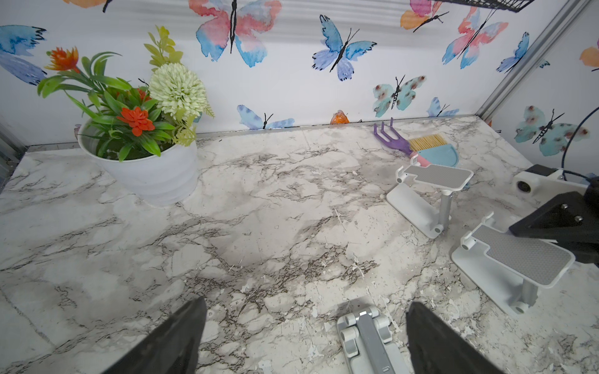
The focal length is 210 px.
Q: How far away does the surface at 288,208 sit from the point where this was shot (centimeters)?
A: 37.9 cm
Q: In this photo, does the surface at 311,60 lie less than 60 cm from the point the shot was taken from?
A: Yep
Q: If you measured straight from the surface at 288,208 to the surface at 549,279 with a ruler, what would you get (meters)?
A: 0.345 m
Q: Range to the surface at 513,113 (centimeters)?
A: 64.2 cm
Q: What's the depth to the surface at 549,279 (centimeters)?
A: 24.1 cm
